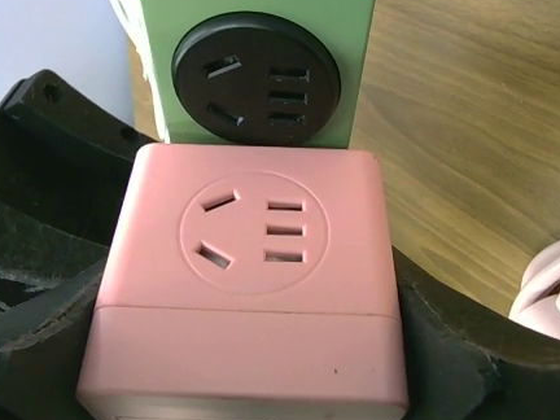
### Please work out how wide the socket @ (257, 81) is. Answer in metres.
0.036 m.

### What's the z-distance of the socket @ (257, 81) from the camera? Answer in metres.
0.112 m.

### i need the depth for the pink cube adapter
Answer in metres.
0.093 m.

